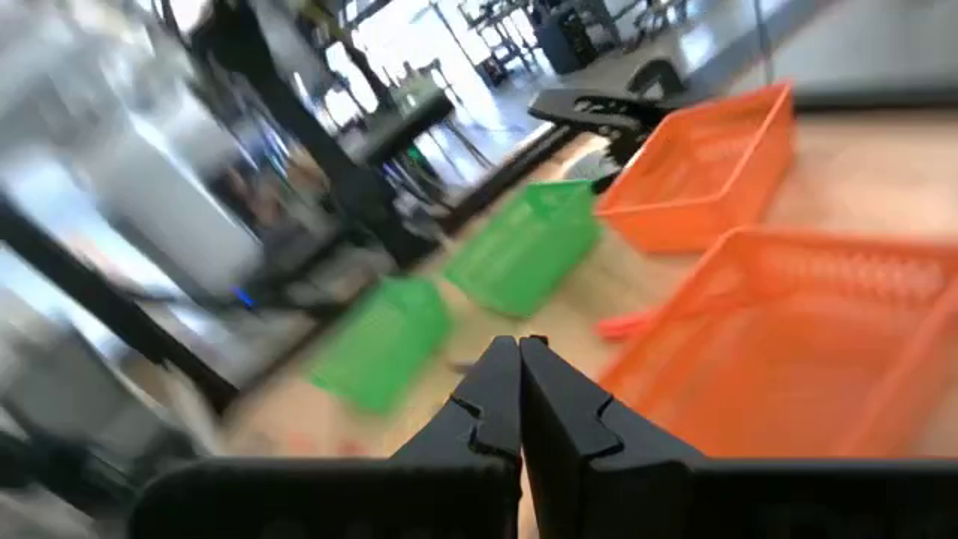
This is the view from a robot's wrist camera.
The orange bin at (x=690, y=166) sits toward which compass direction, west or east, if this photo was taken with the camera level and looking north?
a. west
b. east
b

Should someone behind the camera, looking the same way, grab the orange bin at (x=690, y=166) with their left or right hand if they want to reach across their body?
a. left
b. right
a

